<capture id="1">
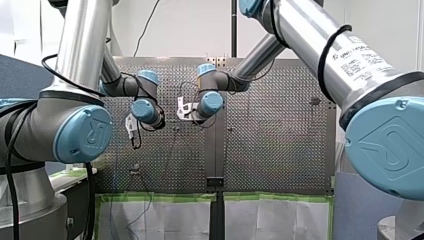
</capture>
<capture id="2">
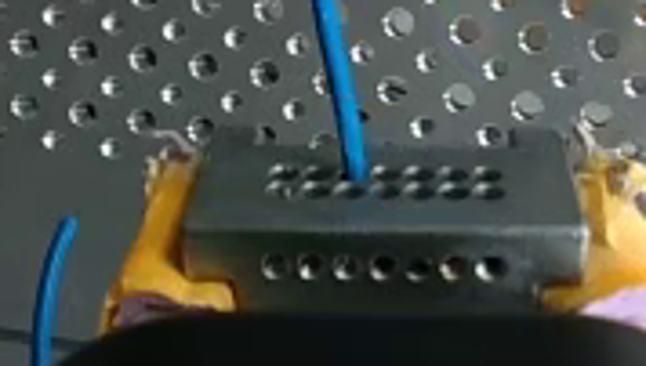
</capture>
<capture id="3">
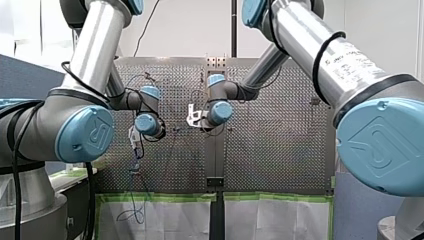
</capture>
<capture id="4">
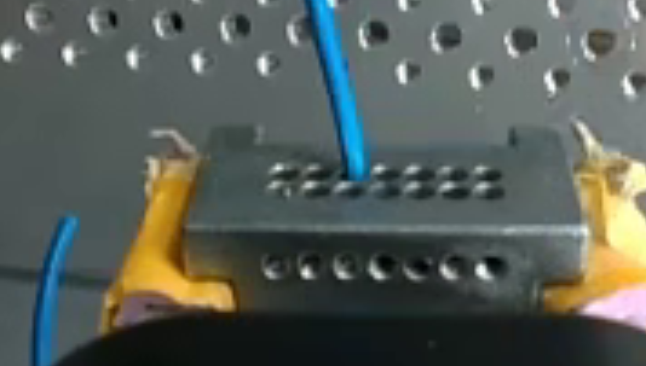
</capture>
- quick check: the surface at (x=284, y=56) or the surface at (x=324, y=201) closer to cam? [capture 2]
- The surface at (x=324, y=201).
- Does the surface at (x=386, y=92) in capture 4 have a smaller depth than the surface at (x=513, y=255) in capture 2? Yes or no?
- No.
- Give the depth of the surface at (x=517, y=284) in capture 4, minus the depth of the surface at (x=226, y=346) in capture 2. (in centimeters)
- 3.0 cm.
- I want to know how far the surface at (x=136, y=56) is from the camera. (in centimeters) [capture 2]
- 36.4 cm.
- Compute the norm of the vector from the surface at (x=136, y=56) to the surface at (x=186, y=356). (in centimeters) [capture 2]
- 28.7 cm.
